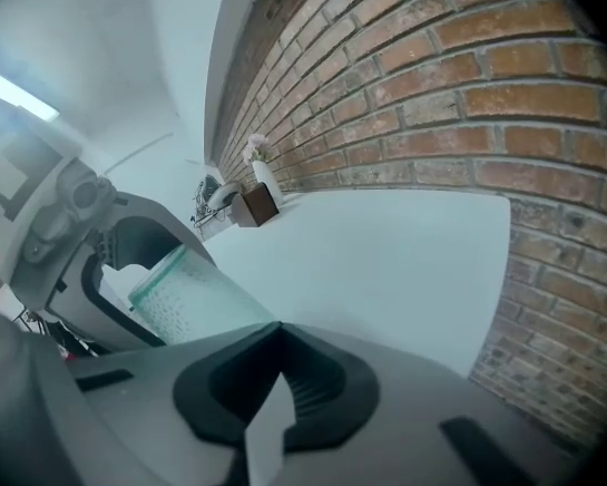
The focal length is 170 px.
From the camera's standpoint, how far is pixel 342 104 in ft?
1.158

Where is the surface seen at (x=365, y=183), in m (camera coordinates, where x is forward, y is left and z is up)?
(0.451, -0.177, 0.167)

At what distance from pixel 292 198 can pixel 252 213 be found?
246 mm

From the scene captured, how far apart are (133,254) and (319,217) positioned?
1.211 feet

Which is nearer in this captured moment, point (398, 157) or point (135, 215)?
point (135, 215)

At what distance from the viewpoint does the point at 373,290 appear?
0.176 m

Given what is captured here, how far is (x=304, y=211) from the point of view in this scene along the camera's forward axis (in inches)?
19.64

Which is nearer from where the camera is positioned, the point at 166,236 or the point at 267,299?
the point at 166,236

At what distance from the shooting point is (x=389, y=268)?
19.4 cm

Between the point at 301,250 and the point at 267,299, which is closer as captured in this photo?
the point at 267,299

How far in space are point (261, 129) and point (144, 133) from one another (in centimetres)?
235.2

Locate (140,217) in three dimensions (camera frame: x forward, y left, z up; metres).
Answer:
(0.101, 0.132, 0.021)

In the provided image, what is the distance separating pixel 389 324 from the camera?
13.6cm

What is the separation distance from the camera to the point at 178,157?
6.052 feet

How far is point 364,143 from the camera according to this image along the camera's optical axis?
1.250 ft

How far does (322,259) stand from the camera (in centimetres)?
26.4

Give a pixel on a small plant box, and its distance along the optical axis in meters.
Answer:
(261, 200), 0.529 meters

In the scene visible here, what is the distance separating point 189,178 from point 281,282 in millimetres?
2539

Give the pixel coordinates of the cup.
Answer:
(201,300)
